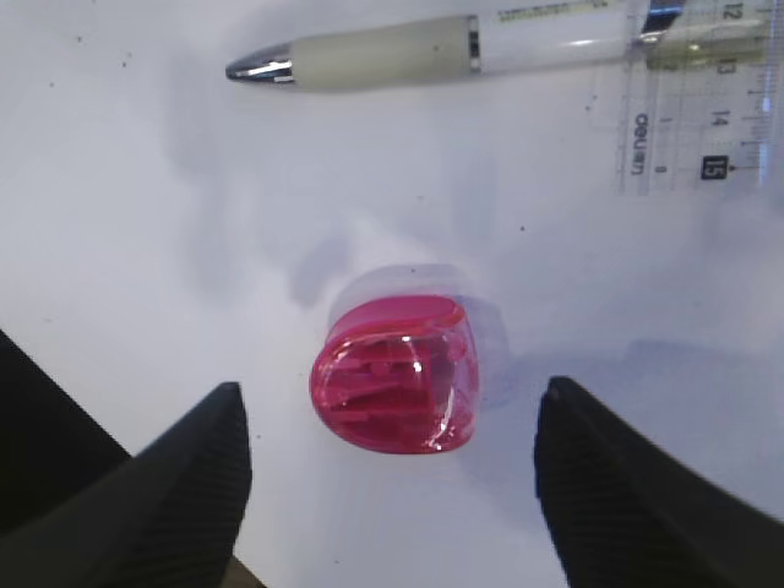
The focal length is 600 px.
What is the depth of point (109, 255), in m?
0.16
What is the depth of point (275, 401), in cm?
16.9
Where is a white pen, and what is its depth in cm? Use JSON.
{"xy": [430, 49], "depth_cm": 12.7}
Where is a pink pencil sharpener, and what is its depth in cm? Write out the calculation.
Pixel: (399, 373)
Opposite edges: (311, 374), (479, 374)
Size in the image = 479 - 311 = 168 px
Real size: about 4.1 cm
Depth = focal length * real size / size in the image = 600 * 4.1 / 168 = 14.6 cm
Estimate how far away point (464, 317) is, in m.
0.14
